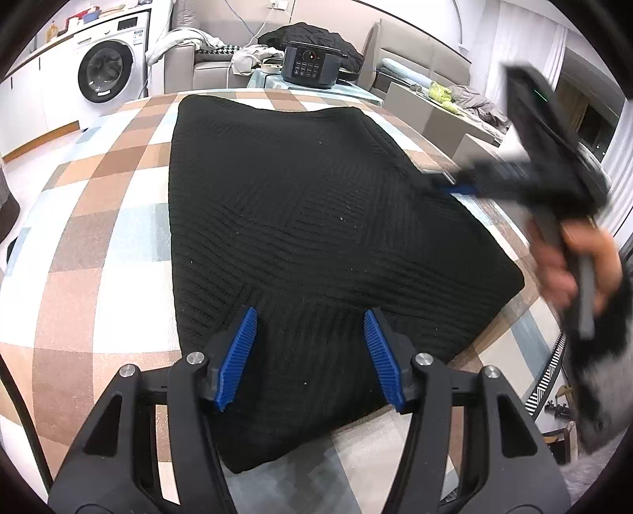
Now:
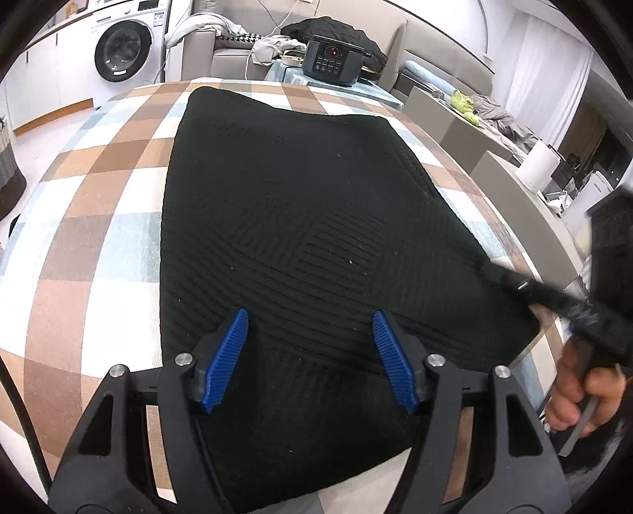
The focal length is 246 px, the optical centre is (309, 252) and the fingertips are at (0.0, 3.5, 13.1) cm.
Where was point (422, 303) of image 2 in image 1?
[410, 245]
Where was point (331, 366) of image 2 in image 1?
[334, 305]
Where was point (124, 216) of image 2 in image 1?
[131, 210]
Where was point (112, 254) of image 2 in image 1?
[121, 242]
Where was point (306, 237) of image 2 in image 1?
[301, 202]
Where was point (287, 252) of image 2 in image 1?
[285, 215]
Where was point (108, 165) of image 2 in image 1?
[109, 169]
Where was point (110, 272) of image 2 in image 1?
[121, 257]
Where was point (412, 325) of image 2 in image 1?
[404, 263]
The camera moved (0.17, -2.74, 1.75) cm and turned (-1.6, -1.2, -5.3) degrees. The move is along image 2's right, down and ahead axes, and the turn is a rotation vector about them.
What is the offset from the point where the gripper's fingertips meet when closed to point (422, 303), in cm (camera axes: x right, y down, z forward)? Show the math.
Same point in image 1: (410, 245)
Lens distortion: too large to triangulate
Estimated depth ≈ 14.6 cm
Right of the camera ≈ 7.4 cm
Down from the camera ≈ 3.3 cm
From the fingertips = (right, down, depth) − fingertips = (7.4, 3.3, 14.6) − (0.0, 3.5, 13.1) = (7.4, -0.2, 1.5) cm
Between the fingers? no
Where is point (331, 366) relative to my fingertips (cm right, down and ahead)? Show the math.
Same point in image 1: (334, 305)
Lens distortion: too large to triangulate
Estimated depth ≈ 11.3 cm
Right of the camera ≈ 1.1 cm
Down from the camera ≈ 5.7 cm
From the fingertips = (right, down, depth) − fingertips = (1.1, 5.7, 11.3) − (0.0, 3.5, 13.1) = (1.1, 2.2, -1.8) cm
Between the fingers? maybe
